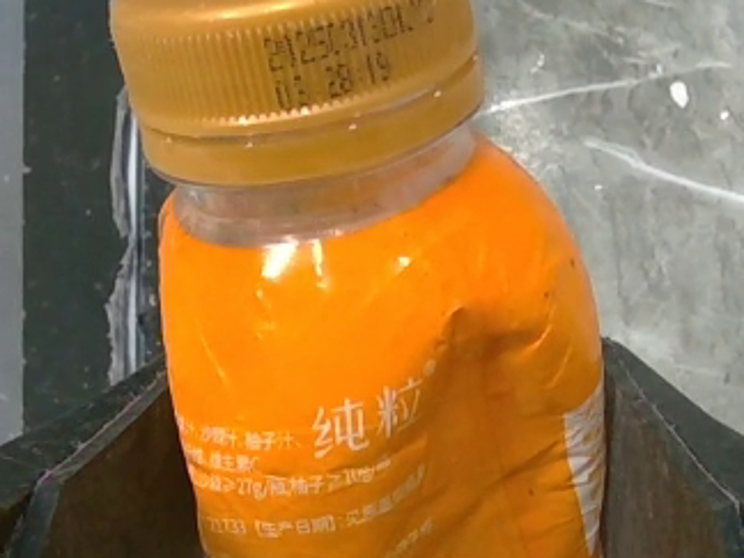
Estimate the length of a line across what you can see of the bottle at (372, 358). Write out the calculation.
True size ≈ 5.2 cm
Edge pixels: (171, 392), (596, 321)
Size in the image = √((596 - 171)² + (392 - 321)²) = 431 px
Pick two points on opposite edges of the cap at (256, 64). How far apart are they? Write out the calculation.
True size ≈ 3.7 cm
Edge pixels: (128, 92), (474, 18)
Size in the image = √((474 - 128)² + (92 - 18)²) = 354 px
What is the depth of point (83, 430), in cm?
10.3
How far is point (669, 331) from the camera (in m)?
0.28
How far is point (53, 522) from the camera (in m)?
0.08
